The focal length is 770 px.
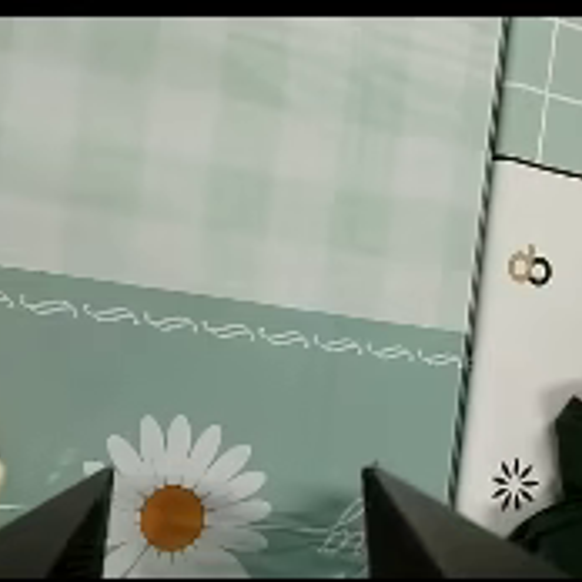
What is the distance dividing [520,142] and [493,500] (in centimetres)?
24.0

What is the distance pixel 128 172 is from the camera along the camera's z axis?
45.3 centimetres

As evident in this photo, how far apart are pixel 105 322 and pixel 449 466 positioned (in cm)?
24.1

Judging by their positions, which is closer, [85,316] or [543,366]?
[85,316]

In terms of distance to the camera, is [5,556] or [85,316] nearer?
[5,556]

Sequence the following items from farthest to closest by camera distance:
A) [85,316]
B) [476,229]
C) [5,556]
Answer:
1. [476,229]
2. [85,316]
3. [5,556]

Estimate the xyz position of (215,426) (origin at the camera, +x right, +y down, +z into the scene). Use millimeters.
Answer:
(-45, 82, 457)

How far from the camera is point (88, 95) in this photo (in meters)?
0.448

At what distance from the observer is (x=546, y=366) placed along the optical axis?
525 millimetres

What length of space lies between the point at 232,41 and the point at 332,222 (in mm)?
126

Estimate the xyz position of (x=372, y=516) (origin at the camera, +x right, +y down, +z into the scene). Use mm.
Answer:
(20, 55, 184)

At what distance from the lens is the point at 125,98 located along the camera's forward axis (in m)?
0.455

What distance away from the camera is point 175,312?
455mm

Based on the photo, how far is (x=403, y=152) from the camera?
51.2cm

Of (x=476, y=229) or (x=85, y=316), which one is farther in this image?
(x=476, y=229)

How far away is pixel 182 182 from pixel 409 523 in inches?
13.28

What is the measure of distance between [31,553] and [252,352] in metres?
0.335

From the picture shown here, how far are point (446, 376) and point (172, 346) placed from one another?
18.2 centimetres

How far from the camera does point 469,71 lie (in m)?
0.533

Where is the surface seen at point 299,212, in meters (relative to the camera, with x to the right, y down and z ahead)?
(0.005, -0.049, 0.486)

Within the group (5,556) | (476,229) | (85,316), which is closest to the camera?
(5,556)

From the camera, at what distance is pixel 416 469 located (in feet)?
1.628

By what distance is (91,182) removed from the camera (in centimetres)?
44.6
